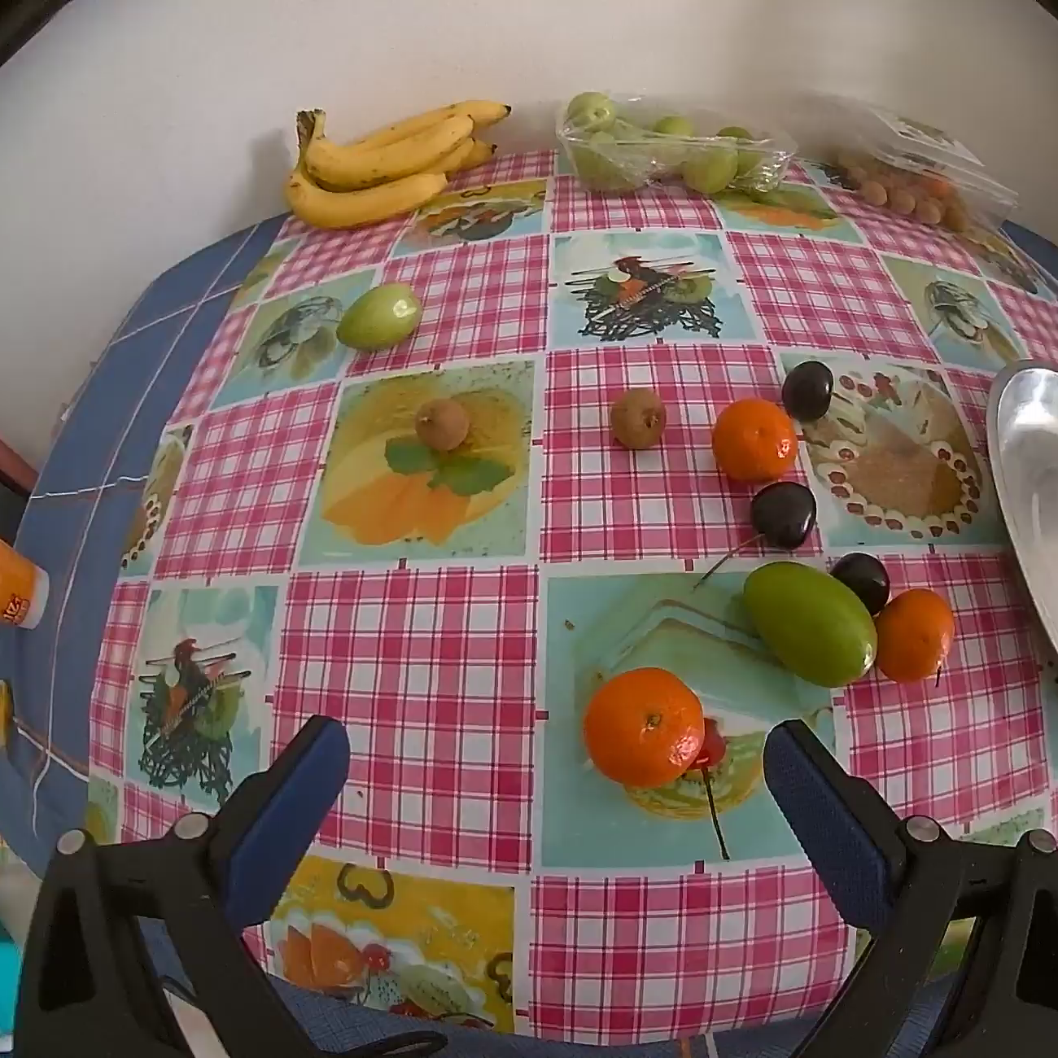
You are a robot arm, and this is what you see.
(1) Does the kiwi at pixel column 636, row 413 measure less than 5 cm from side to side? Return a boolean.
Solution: True
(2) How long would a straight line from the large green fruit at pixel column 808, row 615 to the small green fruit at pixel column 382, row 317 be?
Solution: Best guess: 25.9 cm.
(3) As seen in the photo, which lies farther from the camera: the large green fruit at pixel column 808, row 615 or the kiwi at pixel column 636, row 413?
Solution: The kiwi is deeper.
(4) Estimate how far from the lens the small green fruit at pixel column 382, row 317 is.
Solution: Roughly 24.6 cm.
